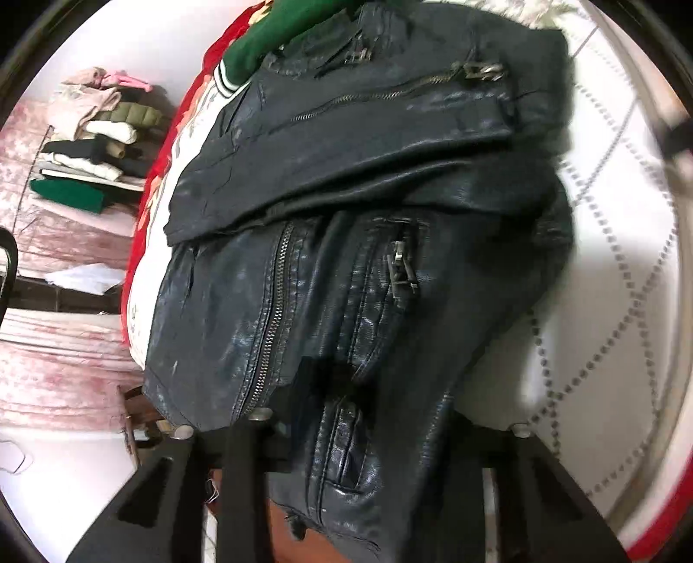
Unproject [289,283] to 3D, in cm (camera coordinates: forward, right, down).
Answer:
(12.0, -2.8, -0.4)

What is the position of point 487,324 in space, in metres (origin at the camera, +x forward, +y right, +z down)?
(0.074, 0.043, 0.010)

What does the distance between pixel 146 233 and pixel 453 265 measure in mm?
656

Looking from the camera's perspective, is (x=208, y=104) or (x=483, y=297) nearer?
(x=483, y=297)

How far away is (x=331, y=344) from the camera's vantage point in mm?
98

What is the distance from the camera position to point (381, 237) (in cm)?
9.8

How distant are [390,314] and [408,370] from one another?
2.0 centimetres

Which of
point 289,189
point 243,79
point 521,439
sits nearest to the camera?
point 521,439

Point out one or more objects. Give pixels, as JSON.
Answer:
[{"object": "dark navy leather jacket", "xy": [346, 242]}, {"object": "green garment", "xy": [259, 34]}, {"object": "white quilted cloth", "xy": [607, 303]}]

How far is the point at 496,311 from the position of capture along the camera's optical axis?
0.07m

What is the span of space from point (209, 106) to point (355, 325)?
1.927 ft

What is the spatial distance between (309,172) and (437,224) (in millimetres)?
65

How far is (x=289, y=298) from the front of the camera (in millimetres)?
119

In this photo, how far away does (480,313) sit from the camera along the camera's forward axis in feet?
0.25

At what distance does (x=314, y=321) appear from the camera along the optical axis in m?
0.11

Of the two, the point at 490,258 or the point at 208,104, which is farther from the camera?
the point at 208,104

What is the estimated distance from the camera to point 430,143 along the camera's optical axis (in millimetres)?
83

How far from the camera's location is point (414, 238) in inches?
3.63
